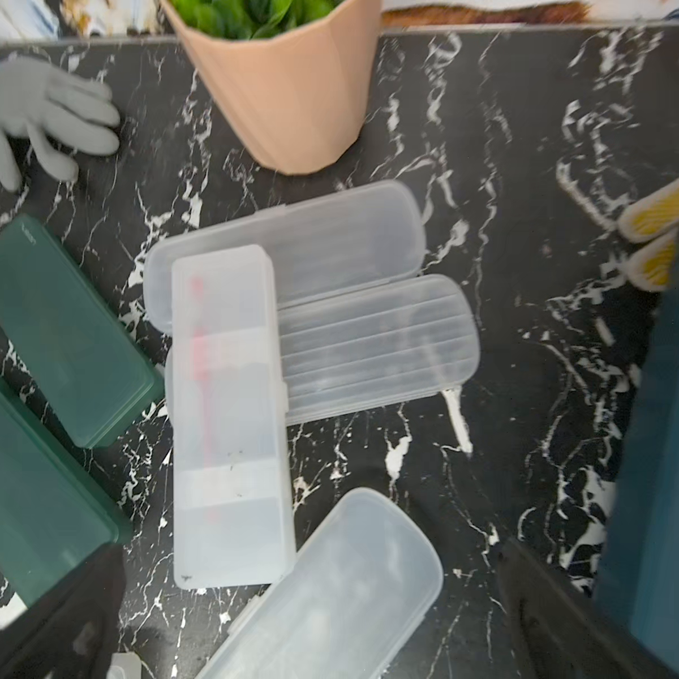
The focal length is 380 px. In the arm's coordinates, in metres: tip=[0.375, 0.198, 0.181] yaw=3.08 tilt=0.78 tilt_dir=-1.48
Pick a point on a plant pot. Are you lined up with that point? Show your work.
Plant pot: pixel (286, 86)
Where the gripper would land if lowered straight down: (354, 507)
Offset right in the image ~ -0.030 m
Offset up in the image ~ 0.227 m
Image right, in the arm's axes = (cos(yaw), sin(yaw)) = (cos(3.08), sin(3.08)) = (-0.998, 0.062)
Image up, in the arm's axes = (-sin(yaw), cos(yaw)) = (-0.062, -0.998)
Move = offset right * image right + offset up * image up = -0.030 * (-0.998, 0.062) + 0.227 * (-0.062, -0.998) = (0.016, -0.228) m
Target = tip + move = (0.375, 0.198) + (0.016, -0.228) = (0.391, -0.030) m
Length of the move = sqrt(0.016**2 + (-0.228)**2) = 0.229 m
Lined up (within 0.02 m)? 0.229 >= 0.02, so no
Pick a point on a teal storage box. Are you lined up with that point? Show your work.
Teal storage box: pixel (98, 380)
Where the gripper would land if lowered straight down: (354, 507)
Offset right in the image ~ -0.179 m
Offset up in the image ~ 0.077 m
Image right, in the arm's axes = (cos(yaw), sin(yaw)) = (cos(3.08), sin(3.08)) = (-0.998, 0.062)
Image up, in the arm's axes = (-sin(yaw), cos(yaw)) = (-0.062, -0.998)
Move = offset right * image right + offset up * image up = -0.179 * (-0.998, 0.062) + 0.077 * (-0.062, -0.998) = (0.174, -0.088) m
Target = tip + move = (0.375, 0.198) + (0.174, -0.088) = (0.549, 0.110) m
Length of the move = sqrt(0.174**2 + (-0.088)**2) = 0.195 m
Lined up (within 0.02 m)? 0.195 >= 0.02, so no
